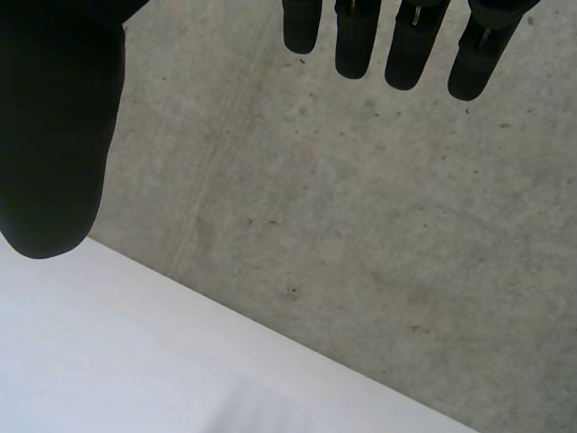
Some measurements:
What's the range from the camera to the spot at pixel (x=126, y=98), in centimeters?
72.0 centimeters
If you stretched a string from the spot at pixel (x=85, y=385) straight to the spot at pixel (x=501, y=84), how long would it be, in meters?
0.656 meters
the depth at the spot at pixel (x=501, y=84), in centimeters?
60.9 centimeters
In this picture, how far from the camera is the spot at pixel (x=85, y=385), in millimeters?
393 millimeters
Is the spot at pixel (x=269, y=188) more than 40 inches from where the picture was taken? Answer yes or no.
No
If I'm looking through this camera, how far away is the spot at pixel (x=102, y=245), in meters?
0.744 meters
